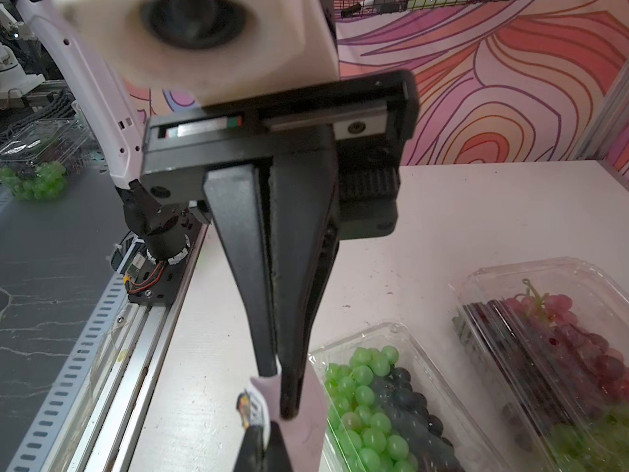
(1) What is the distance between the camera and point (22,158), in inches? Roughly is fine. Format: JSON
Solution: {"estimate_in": 23}
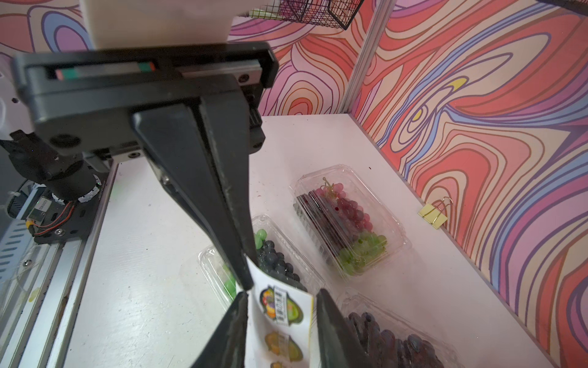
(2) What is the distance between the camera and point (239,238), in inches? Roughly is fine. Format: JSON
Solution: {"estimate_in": 4}
